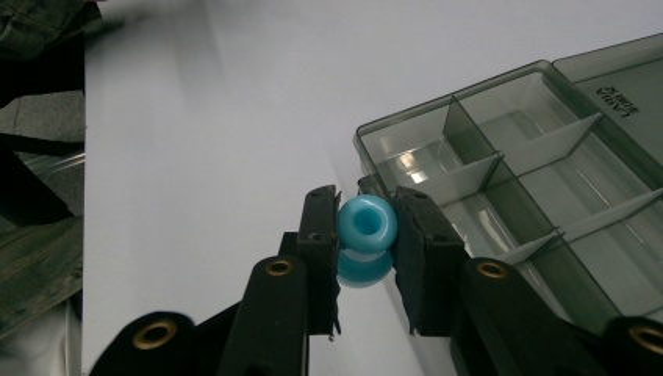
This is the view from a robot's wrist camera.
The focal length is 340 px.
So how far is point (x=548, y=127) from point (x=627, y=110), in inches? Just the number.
1.8
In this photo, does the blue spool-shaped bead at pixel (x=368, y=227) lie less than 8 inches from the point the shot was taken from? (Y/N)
Y
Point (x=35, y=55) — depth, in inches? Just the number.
12.3
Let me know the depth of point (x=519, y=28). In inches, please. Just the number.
11.1
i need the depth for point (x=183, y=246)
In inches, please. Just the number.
9.0
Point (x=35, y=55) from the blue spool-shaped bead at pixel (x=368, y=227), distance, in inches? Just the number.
15.1
